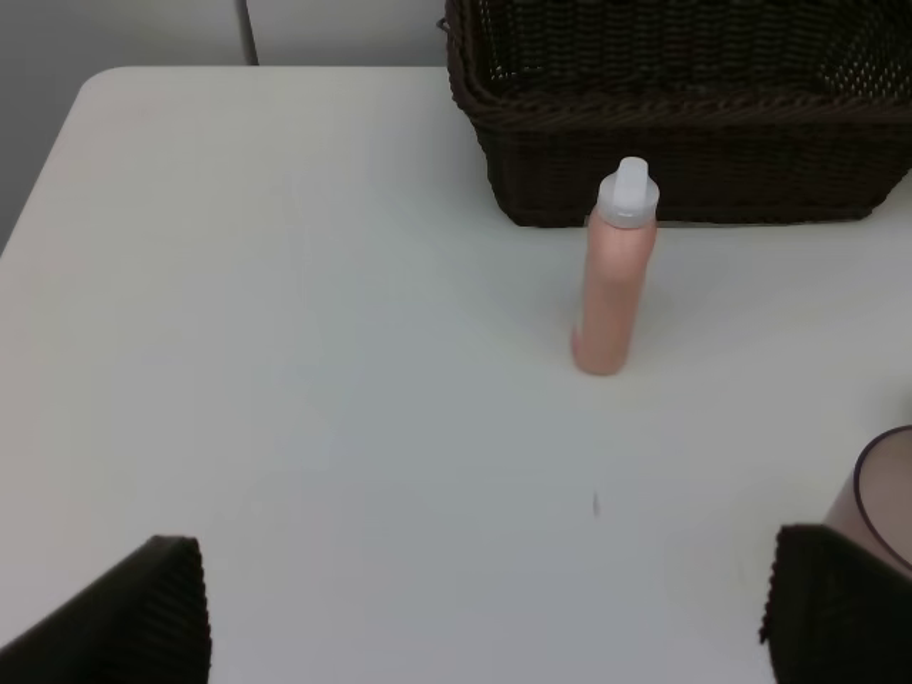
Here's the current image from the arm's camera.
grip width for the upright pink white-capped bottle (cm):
3
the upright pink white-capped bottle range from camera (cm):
41
